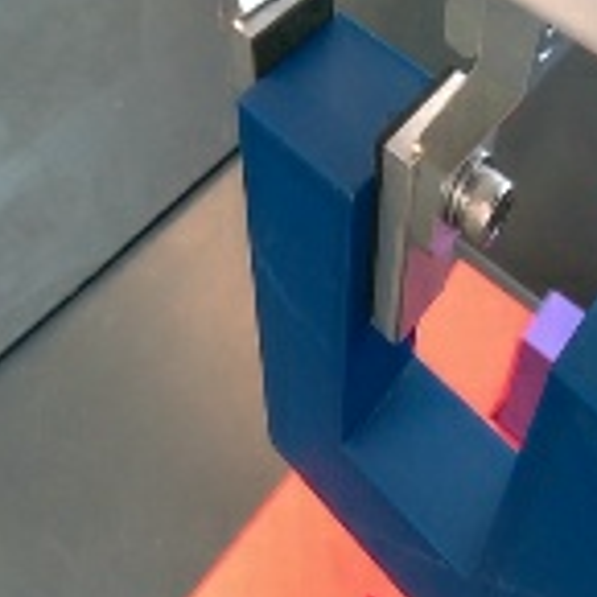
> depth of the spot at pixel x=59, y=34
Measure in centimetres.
48.2 centimetres.
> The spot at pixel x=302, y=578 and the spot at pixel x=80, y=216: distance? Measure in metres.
0.278 metres.
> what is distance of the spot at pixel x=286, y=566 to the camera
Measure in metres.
0.302 metres.
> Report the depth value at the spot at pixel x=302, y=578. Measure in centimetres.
29.9 centimetres.
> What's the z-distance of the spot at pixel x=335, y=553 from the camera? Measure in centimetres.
30.5 centimetres.
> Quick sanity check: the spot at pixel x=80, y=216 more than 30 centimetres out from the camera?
Yes.
